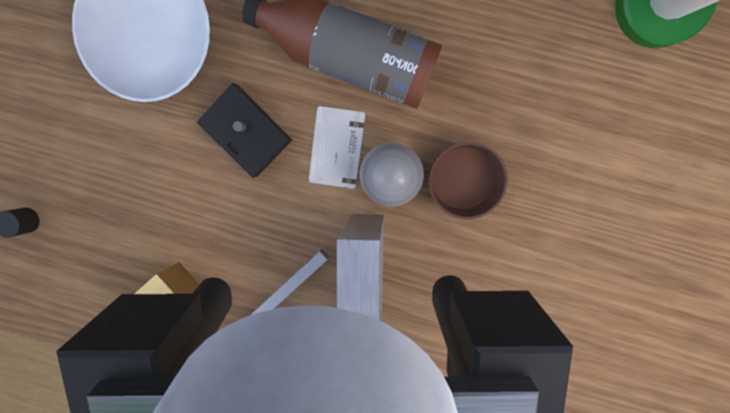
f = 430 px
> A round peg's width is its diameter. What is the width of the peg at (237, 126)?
1 cm
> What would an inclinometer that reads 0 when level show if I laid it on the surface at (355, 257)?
0 deg
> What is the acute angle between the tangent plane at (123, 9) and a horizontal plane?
26 deg
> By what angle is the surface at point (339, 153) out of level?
0 deg
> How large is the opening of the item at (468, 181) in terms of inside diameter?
7 cm
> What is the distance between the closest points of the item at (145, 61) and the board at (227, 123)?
3 cm
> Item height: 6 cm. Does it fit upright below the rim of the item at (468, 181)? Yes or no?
no
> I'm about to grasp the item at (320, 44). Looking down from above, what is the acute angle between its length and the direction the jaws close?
21 deg
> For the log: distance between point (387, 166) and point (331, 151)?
9 cm
